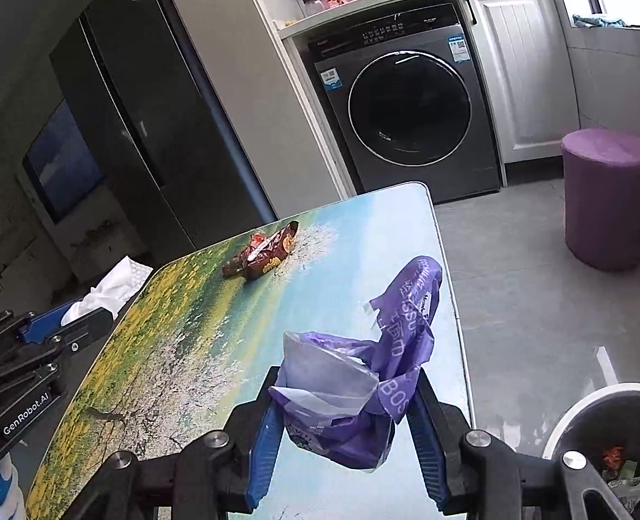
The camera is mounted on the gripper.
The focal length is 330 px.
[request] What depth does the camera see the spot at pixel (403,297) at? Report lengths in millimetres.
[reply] The spot at pixel (403,297) sits 117 mm from the camera.
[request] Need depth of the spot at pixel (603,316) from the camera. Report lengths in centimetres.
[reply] Relative to the camera, the spot at pixel (603,316) sits at a depth of 60.9 cm.
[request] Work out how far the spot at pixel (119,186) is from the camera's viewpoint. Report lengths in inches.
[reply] From the lens, the spot at pixel (119,186) is about 66.3 in away.
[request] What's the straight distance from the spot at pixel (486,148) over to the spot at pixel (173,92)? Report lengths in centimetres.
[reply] The vector from the spot at pixel (486,148) to the spot at pixel (173,92) has a length of 138.1 cm.
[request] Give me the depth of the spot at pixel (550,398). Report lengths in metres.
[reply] The estimated depth of the spot at pixel (550,398) from the camera is 0.535 m.
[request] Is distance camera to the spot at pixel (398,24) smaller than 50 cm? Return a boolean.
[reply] False
